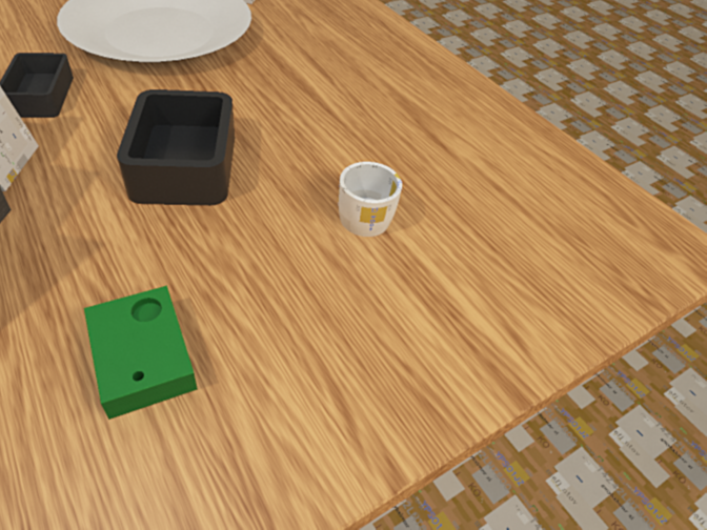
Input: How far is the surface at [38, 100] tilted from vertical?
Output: 2 deg
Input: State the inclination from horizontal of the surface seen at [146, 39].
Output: 0 deg
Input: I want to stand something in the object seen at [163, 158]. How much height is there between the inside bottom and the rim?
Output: 0.035m
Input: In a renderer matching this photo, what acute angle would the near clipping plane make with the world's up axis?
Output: 49 deg
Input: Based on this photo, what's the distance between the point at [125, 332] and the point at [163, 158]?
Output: 0.204m
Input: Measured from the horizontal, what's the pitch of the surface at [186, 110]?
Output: 90 deg
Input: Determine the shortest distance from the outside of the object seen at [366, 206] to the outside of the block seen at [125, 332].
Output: 0.157m
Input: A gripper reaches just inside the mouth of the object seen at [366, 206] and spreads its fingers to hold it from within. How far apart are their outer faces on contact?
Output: 0.046m
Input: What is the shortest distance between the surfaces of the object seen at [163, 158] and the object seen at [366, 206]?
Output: 0.100m
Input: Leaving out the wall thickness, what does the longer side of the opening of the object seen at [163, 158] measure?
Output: 0.097m
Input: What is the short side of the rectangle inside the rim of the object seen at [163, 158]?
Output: 0.072m
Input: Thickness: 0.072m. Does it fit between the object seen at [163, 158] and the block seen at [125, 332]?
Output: Yes
